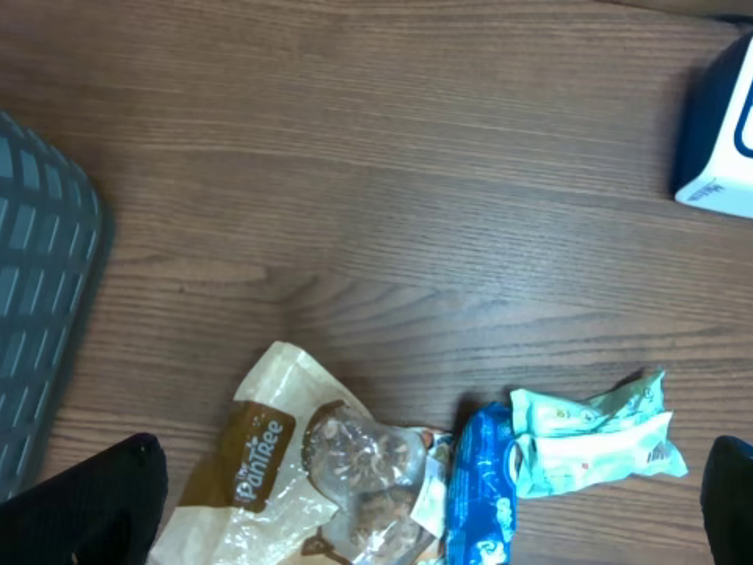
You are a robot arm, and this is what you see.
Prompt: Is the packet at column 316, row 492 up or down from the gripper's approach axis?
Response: down

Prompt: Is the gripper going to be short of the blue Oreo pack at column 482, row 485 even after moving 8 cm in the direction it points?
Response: yes

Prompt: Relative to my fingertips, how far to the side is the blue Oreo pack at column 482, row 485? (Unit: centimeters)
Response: 3.8 right

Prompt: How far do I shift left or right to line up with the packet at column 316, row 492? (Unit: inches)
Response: 3.0 left

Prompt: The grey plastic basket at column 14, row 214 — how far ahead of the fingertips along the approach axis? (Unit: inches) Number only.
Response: 7.3

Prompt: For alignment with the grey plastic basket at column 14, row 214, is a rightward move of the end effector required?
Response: no

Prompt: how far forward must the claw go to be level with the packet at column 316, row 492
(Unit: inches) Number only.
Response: 7.1

